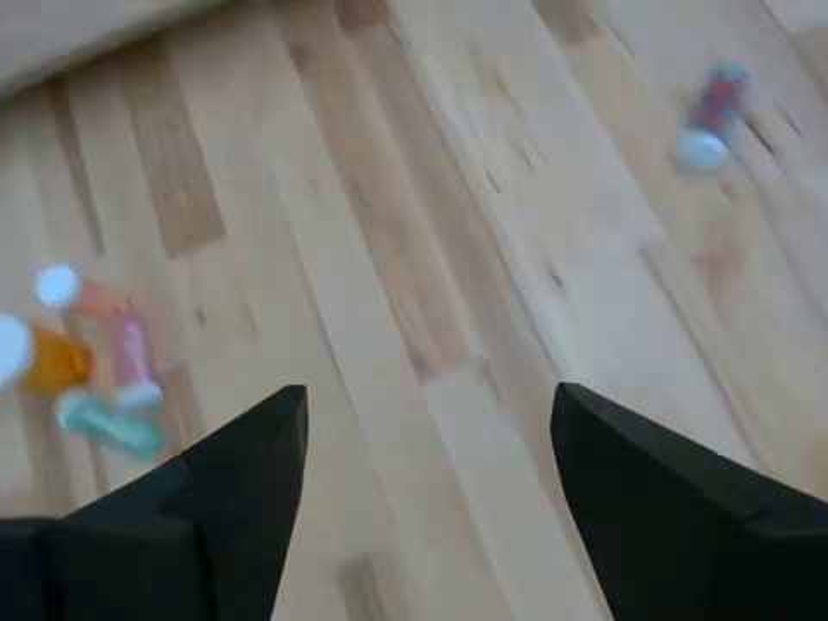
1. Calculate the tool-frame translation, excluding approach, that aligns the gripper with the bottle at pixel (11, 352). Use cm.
Move the gripper 22.3 centimetres to the left and 7.7 centimetres down.
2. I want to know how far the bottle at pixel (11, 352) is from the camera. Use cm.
The depth is 31.8 centimetres.
